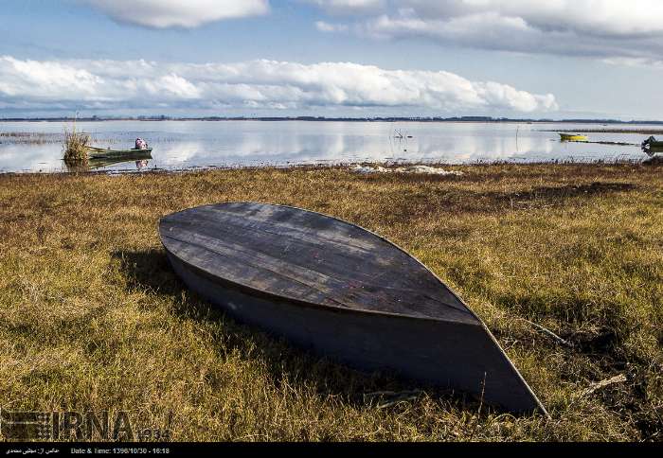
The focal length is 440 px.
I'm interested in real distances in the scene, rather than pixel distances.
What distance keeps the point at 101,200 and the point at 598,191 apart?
48.2 feet

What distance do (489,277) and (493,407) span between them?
8.85 ft

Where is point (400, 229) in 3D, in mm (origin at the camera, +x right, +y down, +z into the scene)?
(1426, 10, 9094)

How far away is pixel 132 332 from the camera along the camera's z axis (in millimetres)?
4152

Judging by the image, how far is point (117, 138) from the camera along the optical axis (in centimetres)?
7500

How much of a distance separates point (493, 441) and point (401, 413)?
2.06 ft

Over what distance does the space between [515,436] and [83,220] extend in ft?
31.9

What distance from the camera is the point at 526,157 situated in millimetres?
39219

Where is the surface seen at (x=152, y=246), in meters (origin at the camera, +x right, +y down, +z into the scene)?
(-3.09, 0.30, 7.54)

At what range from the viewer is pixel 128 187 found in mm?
15492

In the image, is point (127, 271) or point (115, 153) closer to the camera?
point (127, 271)

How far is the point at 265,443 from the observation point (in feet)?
8.77

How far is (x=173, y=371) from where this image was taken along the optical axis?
11.6 feet

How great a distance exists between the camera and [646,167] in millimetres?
22984

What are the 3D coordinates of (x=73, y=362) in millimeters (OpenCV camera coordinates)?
(-2113, 1097, 3586)

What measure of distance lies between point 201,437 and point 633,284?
16.1 feet

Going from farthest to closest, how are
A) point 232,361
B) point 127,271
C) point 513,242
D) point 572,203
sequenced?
1. point 572,203
2. point 513,242
3. point 127,271
4. point 232,361

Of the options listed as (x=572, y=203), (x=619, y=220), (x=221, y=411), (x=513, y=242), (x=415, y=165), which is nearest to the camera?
(x=221, y=411)

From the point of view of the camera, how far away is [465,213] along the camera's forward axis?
10875 millimetres

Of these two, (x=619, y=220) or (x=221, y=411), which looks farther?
(x=619, y=220)

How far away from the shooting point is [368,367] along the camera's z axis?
11.6ft

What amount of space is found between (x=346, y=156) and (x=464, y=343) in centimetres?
3776

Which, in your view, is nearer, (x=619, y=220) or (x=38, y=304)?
(x=38, y=304)
